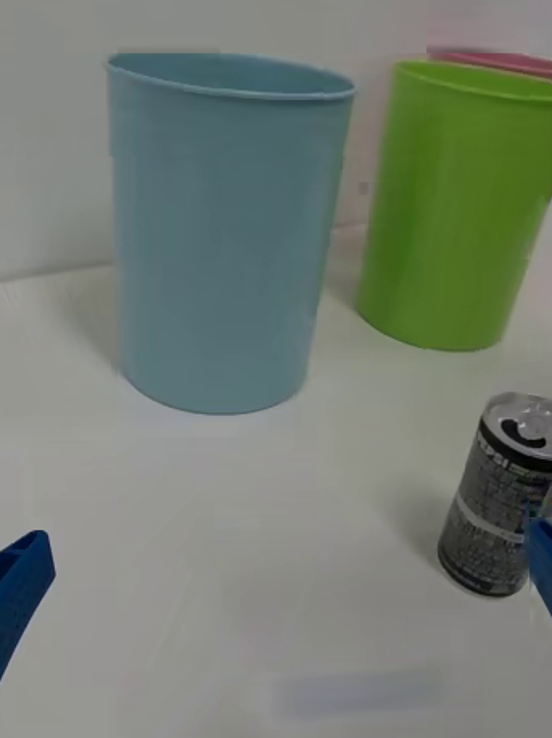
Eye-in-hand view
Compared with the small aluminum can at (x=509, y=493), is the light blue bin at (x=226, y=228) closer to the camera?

no

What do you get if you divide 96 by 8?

12

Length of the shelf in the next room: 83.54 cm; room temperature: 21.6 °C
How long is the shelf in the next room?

The shelf in the next room is 83.54 cm long.

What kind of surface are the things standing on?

They are standing on a plain white surface.

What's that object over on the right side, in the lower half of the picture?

A small drink can

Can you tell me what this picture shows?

Several colorful open-topped bins and a small dark drink can stand on a white surface, with the blue tips of a gripper at the edges.

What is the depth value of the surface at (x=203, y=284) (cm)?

40.5 cm

